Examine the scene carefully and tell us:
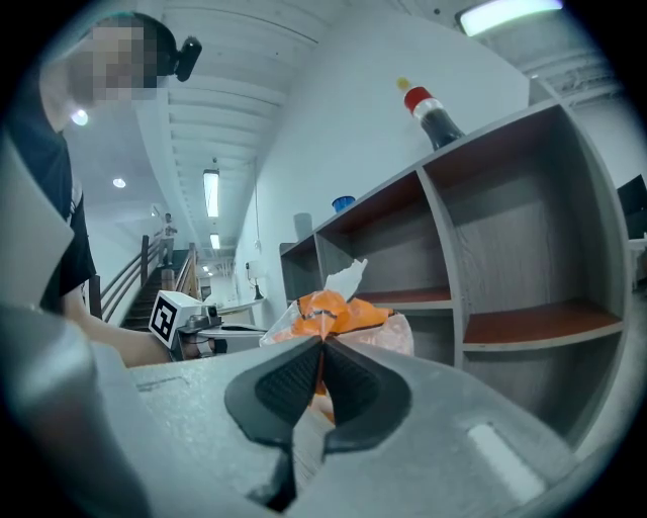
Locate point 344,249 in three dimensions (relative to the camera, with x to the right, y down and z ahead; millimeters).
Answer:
(61, -33, 483)

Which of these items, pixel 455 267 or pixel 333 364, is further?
pixel 455 267

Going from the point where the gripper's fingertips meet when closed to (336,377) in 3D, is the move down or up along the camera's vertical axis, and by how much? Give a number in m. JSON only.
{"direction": "down", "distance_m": 0.027}

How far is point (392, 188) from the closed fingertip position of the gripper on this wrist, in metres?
0.270

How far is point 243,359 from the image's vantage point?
0.208 feet

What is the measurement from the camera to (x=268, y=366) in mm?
61

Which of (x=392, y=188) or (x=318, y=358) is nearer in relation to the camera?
(x=318, y=358)

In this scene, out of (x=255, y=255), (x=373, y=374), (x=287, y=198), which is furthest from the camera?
(x=255, y=255)

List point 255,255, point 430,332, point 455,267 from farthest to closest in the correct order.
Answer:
point 255,255
point 430,332
point 455,267

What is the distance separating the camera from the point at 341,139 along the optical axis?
0.505 m

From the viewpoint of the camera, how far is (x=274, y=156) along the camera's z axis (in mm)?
1159

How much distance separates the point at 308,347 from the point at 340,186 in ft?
1.827

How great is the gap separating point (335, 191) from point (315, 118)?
1.605 feet

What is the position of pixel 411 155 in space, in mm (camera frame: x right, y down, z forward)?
(218, -262, 309)

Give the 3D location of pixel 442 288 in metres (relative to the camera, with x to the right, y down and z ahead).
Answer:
(0.237, 0.059, 0.262)

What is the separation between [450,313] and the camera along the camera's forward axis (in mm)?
255

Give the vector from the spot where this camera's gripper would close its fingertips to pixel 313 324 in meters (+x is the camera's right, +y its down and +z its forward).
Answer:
(-0.002, -0.001, 0.012)

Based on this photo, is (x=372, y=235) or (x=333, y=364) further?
(x=372, y=235)

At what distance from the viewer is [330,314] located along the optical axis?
0.397 ft

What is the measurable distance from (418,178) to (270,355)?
12.20 inches

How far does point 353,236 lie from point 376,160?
24.7 cm

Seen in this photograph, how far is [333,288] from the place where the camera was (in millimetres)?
148

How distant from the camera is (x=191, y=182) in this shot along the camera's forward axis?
1774 millimetres

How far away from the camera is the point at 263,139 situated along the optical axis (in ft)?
4.841

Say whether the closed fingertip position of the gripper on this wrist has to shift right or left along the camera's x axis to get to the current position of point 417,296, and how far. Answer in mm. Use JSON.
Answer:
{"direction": "right", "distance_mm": 177}

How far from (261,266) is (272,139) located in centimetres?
125.2

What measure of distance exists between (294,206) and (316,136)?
400 mm
